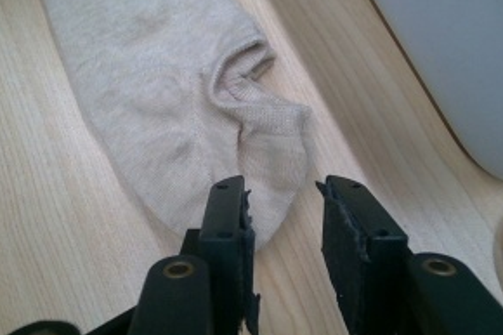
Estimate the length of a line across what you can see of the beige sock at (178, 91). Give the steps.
Actual size ≈ 8.6 cm
Opposite edges: (101, 139), (264, 39)
Size in pixels = √((264 − 101)² + (139 − 39)²) = 191 px
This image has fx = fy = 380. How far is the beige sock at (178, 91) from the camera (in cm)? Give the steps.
Depth = focal length × actual size ÷ size in pixels = 380 × 8.6 ÷ 191 = 17.1 cm
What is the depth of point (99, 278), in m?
0.16
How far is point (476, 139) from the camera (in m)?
0.15
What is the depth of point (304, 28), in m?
0.18
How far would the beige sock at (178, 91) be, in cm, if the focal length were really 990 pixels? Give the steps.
Depth = focal length × actual size ÷ size in pixels = 990 × 8.6 ÷ 191 = 44.6 cm
